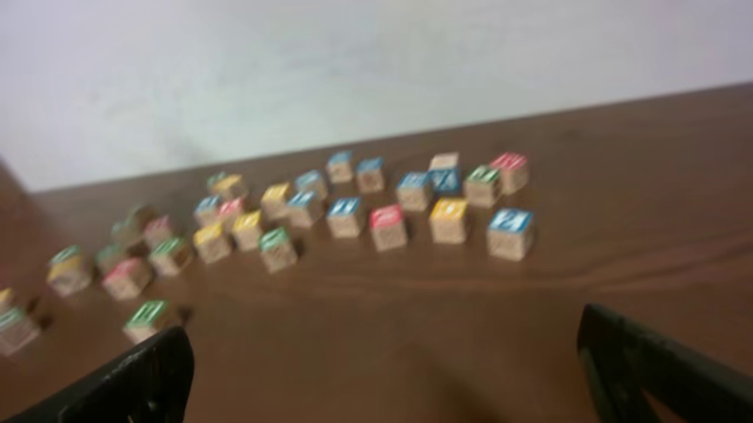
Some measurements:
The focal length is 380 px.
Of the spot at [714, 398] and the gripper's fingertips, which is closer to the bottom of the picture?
The spot at [714, 398] is nearer the bottom of the picture than the gripper's fingertips.
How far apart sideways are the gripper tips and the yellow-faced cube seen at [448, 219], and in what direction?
Just about 6.9 centimetres right.
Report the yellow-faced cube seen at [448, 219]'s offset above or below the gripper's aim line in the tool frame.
You'd move 8.5 centimetres down.
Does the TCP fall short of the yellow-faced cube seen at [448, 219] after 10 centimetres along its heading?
yes
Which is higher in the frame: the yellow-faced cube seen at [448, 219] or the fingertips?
In the frame, the yellow-faced cube seen at [448, 219] appears higher than the fingertips.
